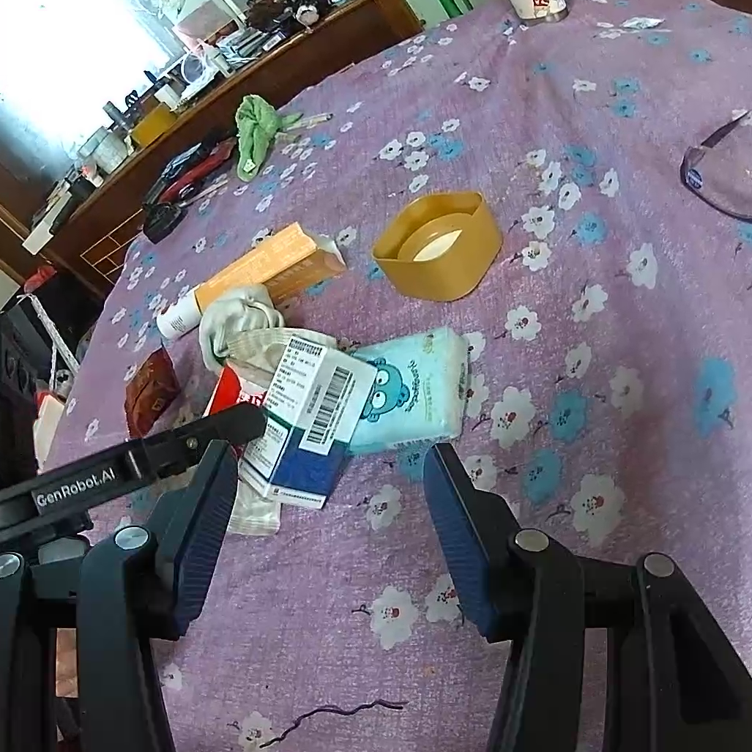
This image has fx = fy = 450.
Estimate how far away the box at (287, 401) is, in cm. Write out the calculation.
Actual span ~ 7.5 cm
Opposite edges: (257, 490), (309, 341)
Apparent span = sqrt((309 - 257)**2 + (490 - 341)**2) = 158 px
Depth = focal length * actual span / apparent span = 450 * 7.5 / 158 = 21.4 cm
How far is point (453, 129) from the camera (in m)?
0.360
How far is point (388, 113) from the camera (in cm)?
45.4
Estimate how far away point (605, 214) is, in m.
0.211
